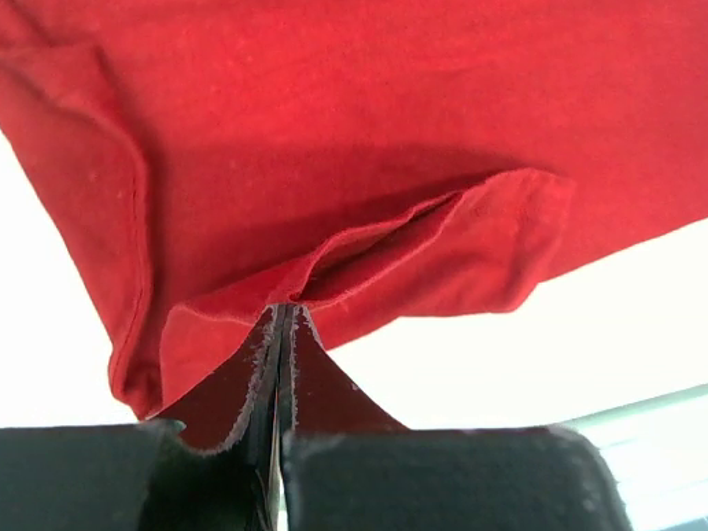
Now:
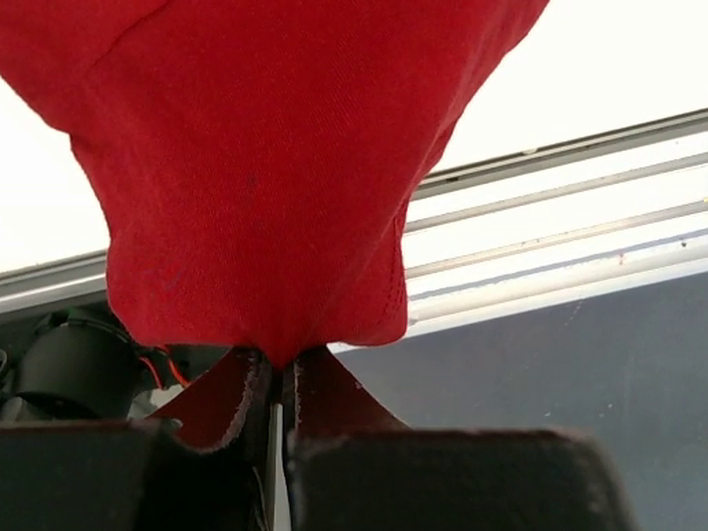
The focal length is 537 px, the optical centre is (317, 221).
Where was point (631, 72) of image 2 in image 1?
[584, 367]
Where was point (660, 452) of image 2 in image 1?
out of view
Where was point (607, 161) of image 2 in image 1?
hidden
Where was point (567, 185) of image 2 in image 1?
hidden
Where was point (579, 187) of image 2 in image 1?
hidden
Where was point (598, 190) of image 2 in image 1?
hidden
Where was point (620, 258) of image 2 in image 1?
hidden
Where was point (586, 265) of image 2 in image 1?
hidden
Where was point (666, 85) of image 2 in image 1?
[610, 376]
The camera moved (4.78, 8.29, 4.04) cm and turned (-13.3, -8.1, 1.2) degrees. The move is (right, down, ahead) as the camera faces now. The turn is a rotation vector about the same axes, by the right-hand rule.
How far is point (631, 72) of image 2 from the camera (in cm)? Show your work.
Match in image 1: (584, 367)
Lens distortion: small
Corrected for the turn = (584, 367) rotated by (13.3, 8.1, -1.2) degrees = (677, 239)
Shift in y = 239 - 72 = 167 px
Pixels from centre = 239 - 221 = 18 px
Depth = (focal length · move down - pixels from centre · move ahead) / shift = (537 · 8.29 - 18 · 4.04) / 167 = (4451.73 - 72.72) / 167 = 4379.01 / 167 = 26.2 cm
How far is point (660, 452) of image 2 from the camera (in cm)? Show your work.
Match in image 1: out of view, so can't triangulate
Depth ≈ 38.6 cm
